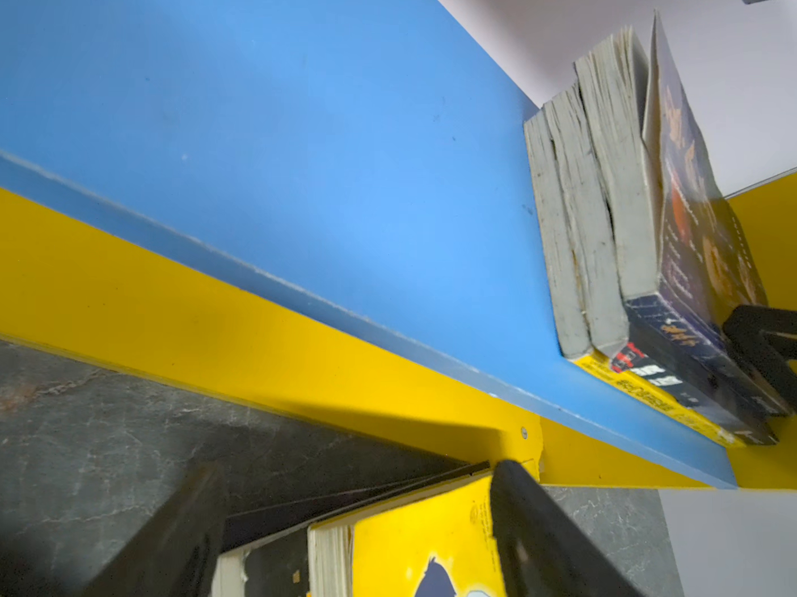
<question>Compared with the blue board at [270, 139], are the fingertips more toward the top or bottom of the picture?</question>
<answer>The fingertips are closer to the bottom edge than the blue board at [270, 139].</answer>
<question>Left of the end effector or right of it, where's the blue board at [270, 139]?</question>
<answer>I'd say left.</answer>
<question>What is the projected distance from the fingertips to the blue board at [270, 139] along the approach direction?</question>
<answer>Roughly 2.1 inches.</answer>
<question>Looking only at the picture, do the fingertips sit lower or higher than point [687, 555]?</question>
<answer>The fingertips are higher in the picture.</answer>
